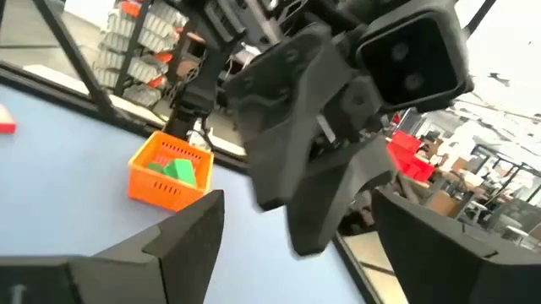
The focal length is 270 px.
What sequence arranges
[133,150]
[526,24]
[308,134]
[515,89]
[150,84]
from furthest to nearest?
1. [515,89]
2. [526,24]
3. [150,84]
4. [133,150]
5. [308,134]

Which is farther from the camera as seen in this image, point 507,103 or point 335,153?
point 507,103

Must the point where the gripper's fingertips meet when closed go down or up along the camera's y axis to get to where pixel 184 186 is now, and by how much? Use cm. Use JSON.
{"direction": "down", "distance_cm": 2.9}

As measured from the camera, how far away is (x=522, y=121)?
3593 millimetres

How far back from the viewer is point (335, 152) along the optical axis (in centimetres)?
14.5

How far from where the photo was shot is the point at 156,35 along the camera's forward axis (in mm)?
2299

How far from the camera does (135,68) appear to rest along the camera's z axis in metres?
2.418

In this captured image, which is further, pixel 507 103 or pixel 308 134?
pixel 507 103

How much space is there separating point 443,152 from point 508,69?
5.271ft

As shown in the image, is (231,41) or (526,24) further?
(526,24)

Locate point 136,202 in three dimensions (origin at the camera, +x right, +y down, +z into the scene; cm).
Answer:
(-19.2, 7.1, 38.5)

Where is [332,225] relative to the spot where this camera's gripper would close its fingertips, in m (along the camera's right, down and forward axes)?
(0.014, 0.011, 0.001)

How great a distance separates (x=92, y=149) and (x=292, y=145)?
0.459 meters

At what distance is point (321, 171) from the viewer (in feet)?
0.436

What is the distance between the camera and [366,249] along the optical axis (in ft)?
7.795

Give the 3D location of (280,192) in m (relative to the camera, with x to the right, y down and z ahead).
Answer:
(0.003, 0.013, 0.092)

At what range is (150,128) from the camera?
1.927 ft

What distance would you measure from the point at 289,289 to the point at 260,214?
16.8 centimetres

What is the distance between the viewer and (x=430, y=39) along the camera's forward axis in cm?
13.0

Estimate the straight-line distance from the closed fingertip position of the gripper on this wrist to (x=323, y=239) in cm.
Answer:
1.8

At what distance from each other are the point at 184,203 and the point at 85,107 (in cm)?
32.4

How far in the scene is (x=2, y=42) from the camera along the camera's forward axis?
2.444m

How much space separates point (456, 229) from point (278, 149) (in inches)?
2.34

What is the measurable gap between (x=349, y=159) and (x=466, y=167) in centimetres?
338.2

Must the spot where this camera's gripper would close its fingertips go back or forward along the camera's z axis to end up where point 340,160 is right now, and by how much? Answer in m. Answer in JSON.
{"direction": "forward", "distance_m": 0.029}

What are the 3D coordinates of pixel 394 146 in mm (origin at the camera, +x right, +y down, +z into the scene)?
(1175, -56, 2606)

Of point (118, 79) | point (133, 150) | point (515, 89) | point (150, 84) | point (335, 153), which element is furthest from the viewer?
point (515, 89)
